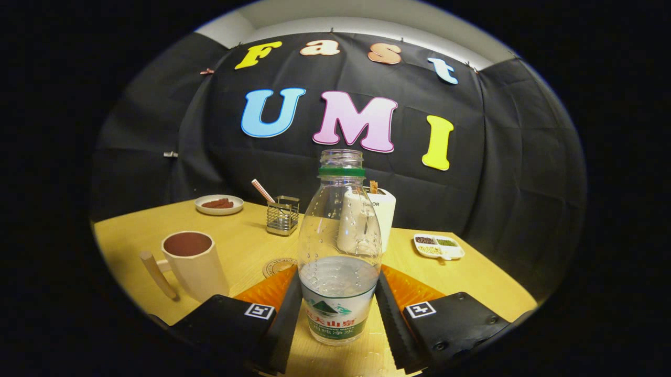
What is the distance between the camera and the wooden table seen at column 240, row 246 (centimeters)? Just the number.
31.8
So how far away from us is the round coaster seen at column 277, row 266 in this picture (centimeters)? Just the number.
26.0
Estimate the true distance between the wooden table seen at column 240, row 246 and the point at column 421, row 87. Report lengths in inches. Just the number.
39.8
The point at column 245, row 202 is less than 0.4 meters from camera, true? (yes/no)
no
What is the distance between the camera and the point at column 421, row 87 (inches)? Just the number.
24.1
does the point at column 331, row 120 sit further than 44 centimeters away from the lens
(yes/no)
yes
